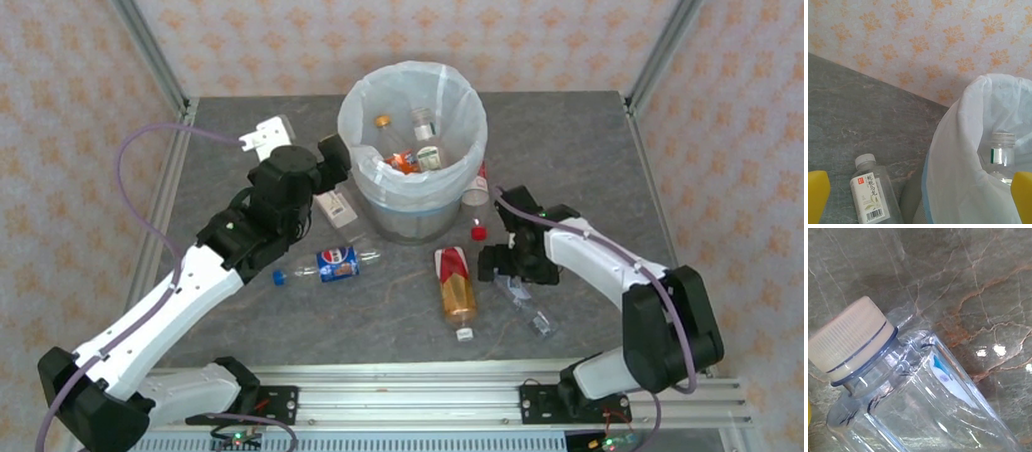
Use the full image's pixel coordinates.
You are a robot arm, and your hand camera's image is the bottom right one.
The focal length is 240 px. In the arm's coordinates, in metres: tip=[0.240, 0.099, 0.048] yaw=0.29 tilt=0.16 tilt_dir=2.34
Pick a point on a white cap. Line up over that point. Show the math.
White cap: at (848, 339)
Spot straight below the gripper: (933, 358)
Gap right in the picture ≈ -0.030 m
Gap up in the picture ≈ 0.024 m
Picture right, in the arm's axes = (cos(yaw), sin(yaw)) = (cos(0.29), sin(0.29)) = (0.958, 0.286)
Picture up, in the arm's axes = (-sin(yaw), cos(yaw)) = (-0.286, 0.958)
Move = gap right · picture right + gap up · picture up = -0.030 · (0.958, 0.286) + 0.024 · (-0.286, 0.958) = (-0.036, 0.014) m
New position = tip + move = (0.240, 0.099) + (-0.036, 0.014) = (0.204, 0.113) m
Distance to move = √((-0.036)² + 0.014²) = 0.039 m
Lined up before moving (within 0.02 m)? 0.039 ≥ 0.02, so no
